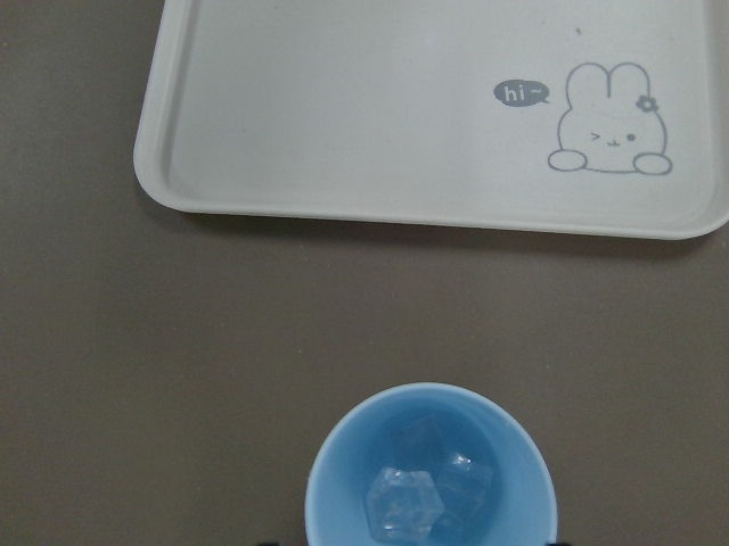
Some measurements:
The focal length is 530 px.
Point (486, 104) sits two hundred eighty-one millimetres from the camera.
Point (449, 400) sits one hundred eighty-five millimetres from the camera.
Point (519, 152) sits two hundred seventy-two millimetres from the camera.
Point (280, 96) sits two hundred ninety-five millimetres from the camera.
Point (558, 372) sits two hundred forty-six millimetres from the camera.
